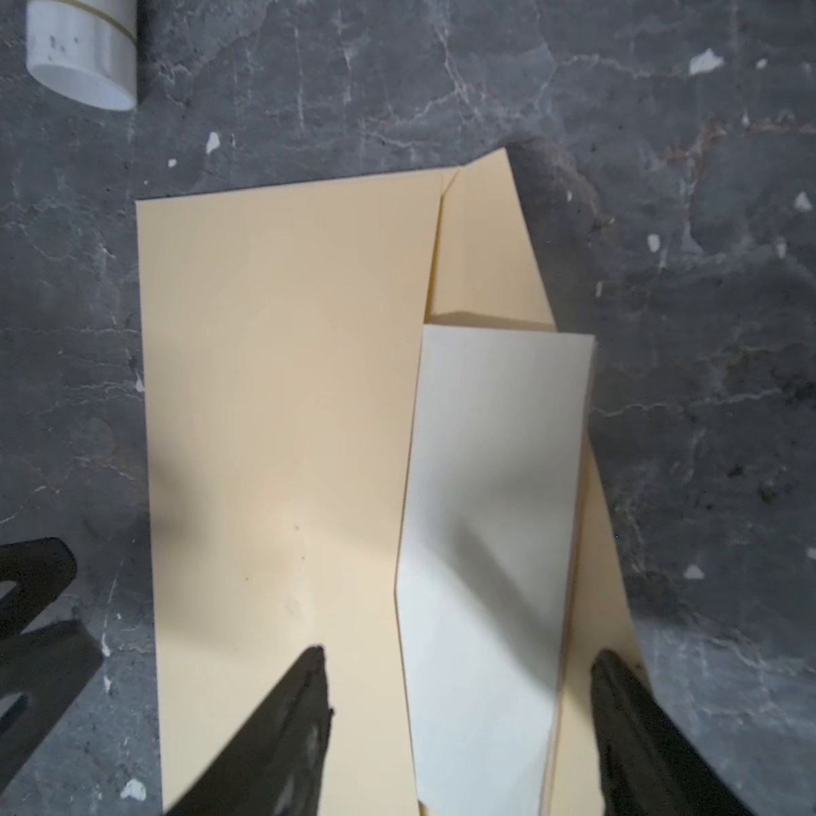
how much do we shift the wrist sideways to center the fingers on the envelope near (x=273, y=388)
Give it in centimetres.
Left 5.6 cm
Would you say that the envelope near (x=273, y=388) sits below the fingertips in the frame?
No
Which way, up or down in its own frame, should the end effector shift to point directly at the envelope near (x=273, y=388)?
Up
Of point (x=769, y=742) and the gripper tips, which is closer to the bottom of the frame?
Point (x=769, y=742)
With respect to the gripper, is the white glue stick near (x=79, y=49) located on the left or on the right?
Left
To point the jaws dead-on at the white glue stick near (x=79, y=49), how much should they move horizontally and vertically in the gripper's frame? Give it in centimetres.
Left 10.4 cm, up 11.4 cm
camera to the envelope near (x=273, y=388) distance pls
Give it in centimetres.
~14.1 cm
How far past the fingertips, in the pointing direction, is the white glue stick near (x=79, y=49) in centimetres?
~9.6 cm
